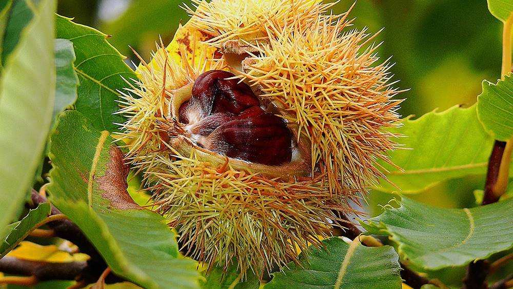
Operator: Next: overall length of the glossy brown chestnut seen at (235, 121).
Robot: 29 millimeters
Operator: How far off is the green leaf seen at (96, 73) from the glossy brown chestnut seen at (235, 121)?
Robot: 50 millimeters
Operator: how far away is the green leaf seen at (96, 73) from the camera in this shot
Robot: 218 millimeters
